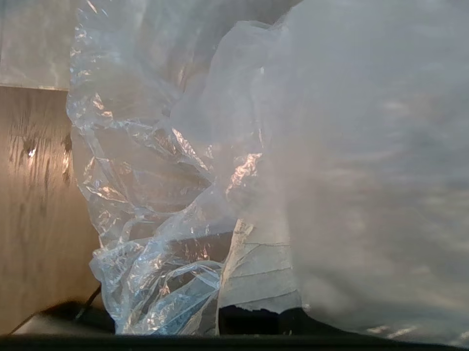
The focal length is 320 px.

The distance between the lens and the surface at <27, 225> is 34.6 inches.
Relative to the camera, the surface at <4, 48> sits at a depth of 35.7 inches.
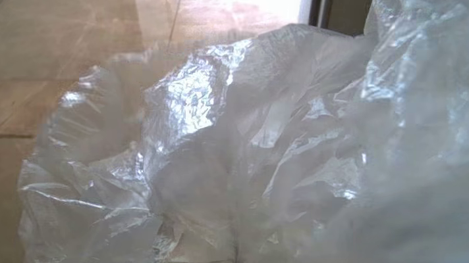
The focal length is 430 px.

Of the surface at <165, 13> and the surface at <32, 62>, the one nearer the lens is the surface at <32, 62>.
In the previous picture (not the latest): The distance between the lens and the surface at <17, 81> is 35.1 inches.
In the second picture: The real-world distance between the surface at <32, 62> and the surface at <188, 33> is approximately 20.5 inches.
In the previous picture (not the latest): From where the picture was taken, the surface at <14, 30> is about 35.4 inches away.
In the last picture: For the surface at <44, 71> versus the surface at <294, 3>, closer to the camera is the surface at <44, 71>.
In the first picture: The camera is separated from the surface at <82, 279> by 32.6 inches.
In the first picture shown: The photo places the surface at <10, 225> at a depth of 35.1 inches.
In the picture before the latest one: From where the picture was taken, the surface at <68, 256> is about 33.1 inches away.
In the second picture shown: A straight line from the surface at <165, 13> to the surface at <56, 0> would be 18.1 inches long.
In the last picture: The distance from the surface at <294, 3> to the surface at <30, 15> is 38.5 inches.
